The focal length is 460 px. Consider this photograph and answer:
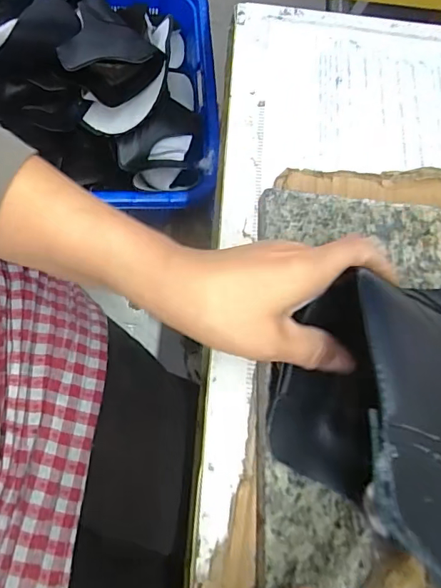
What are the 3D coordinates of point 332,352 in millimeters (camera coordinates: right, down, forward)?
(63, 28, 318)

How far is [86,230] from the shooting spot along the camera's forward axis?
272 mm

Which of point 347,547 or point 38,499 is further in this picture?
point 38,499

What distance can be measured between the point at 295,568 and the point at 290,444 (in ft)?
0.205

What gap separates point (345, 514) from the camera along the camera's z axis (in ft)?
1.121

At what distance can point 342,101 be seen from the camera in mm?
423

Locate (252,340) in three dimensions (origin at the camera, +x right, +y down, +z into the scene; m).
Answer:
(0.014, 0.021, 0.284)

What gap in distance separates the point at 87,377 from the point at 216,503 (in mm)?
143

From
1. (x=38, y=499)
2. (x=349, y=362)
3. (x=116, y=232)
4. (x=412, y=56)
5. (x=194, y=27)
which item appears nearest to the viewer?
(x=116, y=232)

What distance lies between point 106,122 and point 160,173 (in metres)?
0.128

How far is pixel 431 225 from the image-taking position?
0.389 metres

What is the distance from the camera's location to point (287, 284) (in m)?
0.280

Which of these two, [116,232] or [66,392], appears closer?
[116,232]

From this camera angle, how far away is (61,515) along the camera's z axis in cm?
40.2

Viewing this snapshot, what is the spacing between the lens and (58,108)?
29.46 inches

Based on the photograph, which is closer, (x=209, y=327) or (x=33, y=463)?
(x=209, y=327)

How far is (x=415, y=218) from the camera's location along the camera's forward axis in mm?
388

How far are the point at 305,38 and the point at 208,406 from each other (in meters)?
0.345

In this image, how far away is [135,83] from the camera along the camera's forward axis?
2.294ft

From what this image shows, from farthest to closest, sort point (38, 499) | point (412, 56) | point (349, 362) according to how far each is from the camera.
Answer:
point (412, 56) > point (38, 499) > point (349, 362)

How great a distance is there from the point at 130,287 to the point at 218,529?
0.171 m

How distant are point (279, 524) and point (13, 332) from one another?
0.778 ft

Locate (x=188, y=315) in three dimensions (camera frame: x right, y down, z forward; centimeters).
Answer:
(-2.1, 0.8, 27.9)
